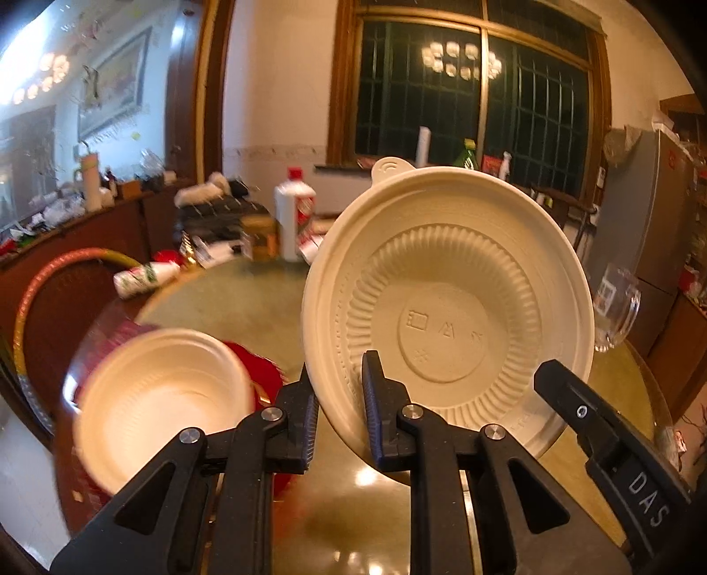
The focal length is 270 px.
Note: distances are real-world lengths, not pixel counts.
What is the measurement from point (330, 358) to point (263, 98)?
1.970 meters

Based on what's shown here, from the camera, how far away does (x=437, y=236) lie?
0.137 meters

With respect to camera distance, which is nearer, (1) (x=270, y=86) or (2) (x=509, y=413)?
(2) (x=509, y=413)

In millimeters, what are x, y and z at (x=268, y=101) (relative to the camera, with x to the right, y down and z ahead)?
(-479, -1264, 1474)

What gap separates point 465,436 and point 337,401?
45 mm

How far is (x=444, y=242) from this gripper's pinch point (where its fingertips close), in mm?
84

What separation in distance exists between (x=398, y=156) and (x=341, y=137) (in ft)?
1.307

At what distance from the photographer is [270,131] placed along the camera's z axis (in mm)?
1580

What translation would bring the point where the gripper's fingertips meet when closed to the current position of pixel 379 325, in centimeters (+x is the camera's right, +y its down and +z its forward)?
(2.1, -1.6, 0.9)

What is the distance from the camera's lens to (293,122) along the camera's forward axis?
1522 mm

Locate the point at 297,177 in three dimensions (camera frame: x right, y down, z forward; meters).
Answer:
(-0.082, -0.218, 0.493)

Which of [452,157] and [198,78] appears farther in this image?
[452,157]

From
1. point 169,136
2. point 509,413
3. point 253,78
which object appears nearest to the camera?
point 509,413

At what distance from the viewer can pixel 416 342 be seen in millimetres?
140

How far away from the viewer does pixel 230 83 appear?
56.16 inches

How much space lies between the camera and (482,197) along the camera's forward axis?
12.4 cm

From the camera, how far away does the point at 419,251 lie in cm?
14.0

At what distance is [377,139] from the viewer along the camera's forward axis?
63.35 inches

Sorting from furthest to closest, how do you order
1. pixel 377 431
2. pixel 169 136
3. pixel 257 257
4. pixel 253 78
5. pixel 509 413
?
pixel 253 78, pixel 169 136, pixel 257 257, pixel 509 413, pixel 377 431

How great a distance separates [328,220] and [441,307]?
78.3 cm

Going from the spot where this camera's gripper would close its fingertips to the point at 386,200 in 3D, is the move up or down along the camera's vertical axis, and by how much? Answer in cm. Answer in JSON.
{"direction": "up", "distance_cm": 7.5}

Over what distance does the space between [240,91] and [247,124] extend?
269 mm

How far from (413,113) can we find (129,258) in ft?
5.999

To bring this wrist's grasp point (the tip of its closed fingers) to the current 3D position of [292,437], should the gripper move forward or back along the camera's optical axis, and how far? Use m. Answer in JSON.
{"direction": "back", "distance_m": 0.058}

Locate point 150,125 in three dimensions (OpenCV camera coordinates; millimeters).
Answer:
(-1067, -928, 1048)

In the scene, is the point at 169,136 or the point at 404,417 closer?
the point at 404,417

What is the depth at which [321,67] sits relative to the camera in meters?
1.298
